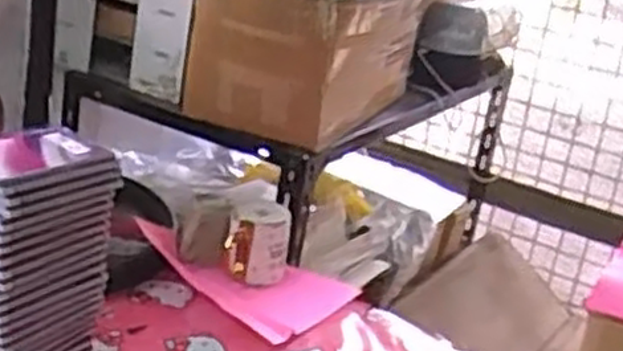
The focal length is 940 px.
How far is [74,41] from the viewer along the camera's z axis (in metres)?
1.457

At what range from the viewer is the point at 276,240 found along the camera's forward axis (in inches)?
49.62

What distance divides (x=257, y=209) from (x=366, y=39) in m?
0.304

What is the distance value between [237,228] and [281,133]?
15.4 centimetres

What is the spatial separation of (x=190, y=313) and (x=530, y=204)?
108.3 centimetres

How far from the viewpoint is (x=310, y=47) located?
1.235 meters

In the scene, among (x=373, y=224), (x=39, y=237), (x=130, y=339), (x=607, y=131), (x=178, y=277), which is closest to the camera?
(x=39, y=237)

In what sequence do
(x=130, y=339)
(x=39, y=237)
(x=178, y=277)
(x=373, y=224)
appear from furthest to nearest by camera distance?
(x=373, y=224), (x=178, y=277), (x=130, y=339), (x=39, y=237)

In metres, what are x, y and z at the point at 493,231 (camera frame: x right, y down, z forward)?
(0.401, 0.122, 2.077)

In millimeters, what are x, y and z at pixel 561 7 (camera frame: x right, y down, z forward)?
(502, -339, 1895)

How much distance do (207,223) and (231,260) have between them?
69mm

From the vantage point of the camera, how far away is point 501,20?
70.32 inches

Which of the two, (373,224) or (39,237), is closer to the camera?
(39,237)

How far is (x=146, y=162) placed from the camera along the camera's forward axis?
1821 millimetres

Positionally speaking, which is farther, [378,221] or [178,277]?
[378,221]

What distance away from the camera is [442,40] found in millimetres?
1715

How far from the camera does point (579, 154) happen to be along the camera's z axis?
1978mm

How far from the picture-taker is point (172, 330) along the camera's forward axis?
113.1 centimetres

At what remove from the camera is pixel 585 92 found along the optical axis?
1.933 metres

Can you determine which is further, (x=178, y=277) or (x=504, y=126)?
(x=504, y=126)

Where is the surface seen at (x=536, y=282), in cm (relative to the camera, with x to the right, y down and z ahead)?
(46.7, 22.3, 197.0)

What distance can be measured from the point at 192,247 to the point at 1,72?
42.3cm

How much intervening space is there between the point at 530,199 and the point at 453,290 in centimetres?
27.9
